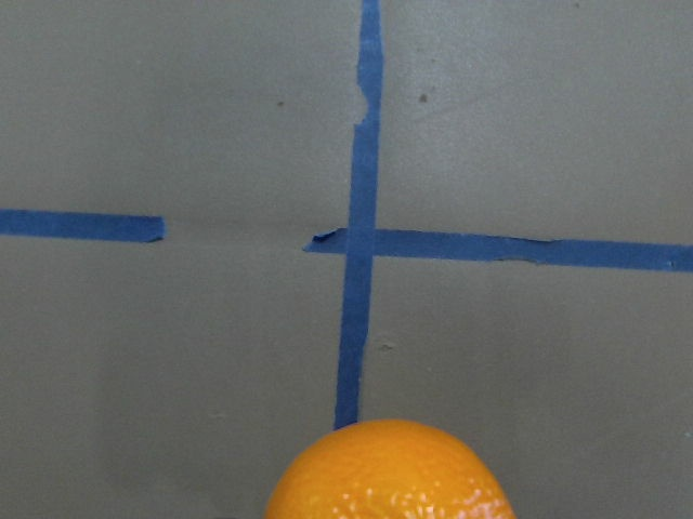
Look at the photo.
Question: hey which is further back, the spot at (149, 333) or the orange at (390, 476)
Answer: the spot at (149, 333)

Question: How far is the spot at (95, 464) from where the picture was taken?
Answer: about 17.1 cm

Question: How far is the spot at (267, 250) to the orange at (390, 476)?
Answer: about 9.1 cm

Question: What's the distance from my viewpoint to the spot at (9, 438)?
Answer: about 17.3 cm

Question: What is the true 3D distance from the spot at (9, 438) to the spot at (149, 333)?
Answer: about 5.9 cm

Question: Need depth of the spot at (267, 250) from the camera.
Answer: about 18.3 cm

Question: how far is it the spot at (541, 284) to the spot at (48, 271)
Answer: about 17.9 cm

